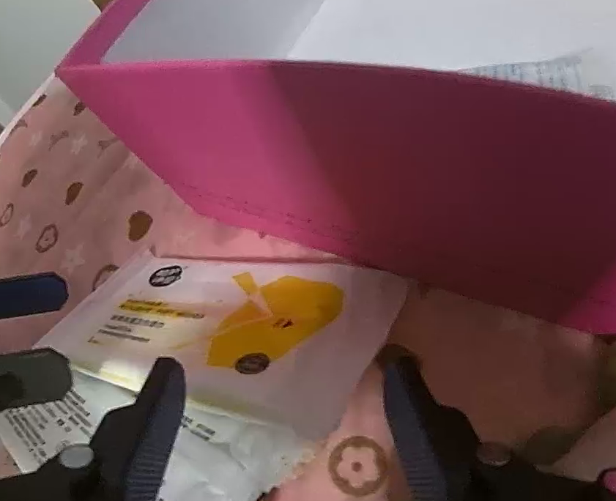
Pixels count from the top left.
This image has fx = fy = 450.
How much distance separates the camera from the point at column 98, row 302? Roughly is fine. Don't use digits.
One hundred eighty-two millimetres.
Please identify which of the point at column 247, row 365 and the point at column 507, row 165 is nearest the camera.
The point at column 507, row 165.
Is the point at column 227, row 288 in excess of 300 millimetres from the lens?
No.
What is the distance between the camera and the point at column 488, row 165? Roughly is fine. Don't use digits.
Eighty-seven millimetres.
